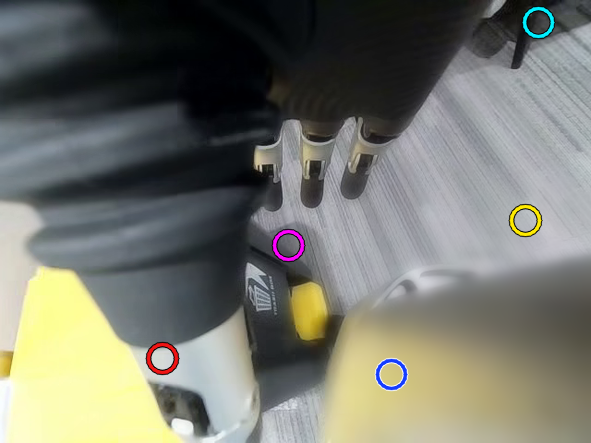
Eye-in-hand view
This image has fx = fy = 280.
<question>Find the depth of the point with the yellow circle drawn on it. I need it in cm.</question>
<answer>The depth of the point with the yellow circle drawn on it is 51.9 cm.</answer>
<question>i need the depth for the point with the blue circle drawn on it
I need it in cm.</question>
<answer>The camera sees the point with the blue circle drawn on it at a depth of 10.9 cm.</answer>
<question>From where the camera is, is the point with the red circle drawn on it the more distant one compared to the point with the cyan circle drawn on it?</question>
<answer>no</answer>
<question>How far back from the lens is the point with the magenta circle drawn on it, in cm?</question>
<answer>Relative to the camera, the point with the magenta circle drawn on it sits at a depth of 70.9 cm.</answer>
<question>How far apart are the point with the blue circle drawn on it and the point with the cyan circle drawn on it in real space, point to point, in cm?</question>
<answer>The 3D distance between the point with the blue circle drawn on it and the point with the cyan circle drawn on it comes to 92.6 cm.</answer>
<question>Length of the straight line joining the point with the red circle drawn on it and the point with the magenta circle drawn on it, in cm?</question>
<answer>The point with the red circle drawn on it and the point with the magenta circle drawn on it sit about 64.3 cm from each other.</answer>
